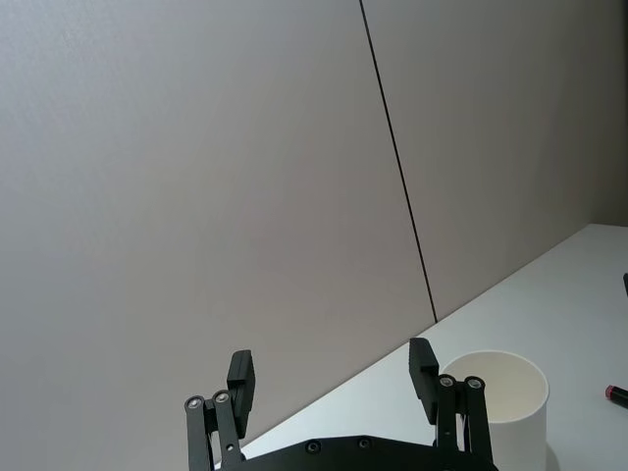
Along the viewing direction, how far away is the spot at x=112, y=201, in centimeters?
38.4
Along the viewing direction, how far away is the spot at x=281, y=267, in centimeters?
47.8
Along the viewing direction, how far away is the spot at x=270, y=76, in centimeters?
44.4
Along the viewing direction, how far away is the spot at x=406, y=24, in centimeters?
51.5
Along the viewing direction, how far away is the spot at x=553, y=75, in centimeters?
65.6
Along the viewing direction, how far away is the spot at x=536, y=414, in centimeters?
28.5
